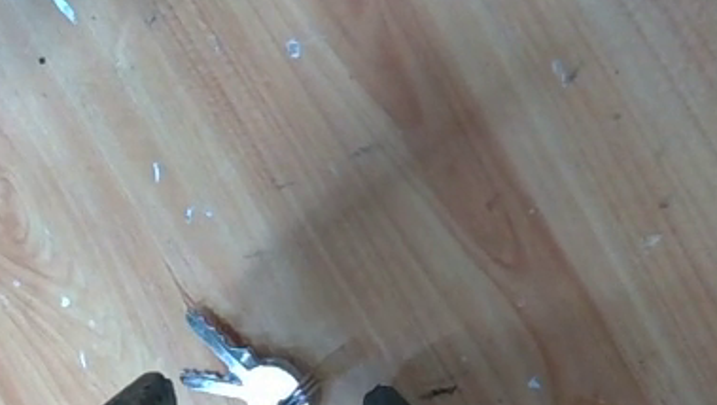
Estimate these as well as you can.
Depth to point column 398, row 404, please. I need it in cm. Approximately 12.4 cm
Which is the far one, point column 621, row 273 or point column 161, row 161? Point column 161, row 161
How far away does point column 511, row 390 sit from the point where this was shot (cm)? Approximately 13.7 cm
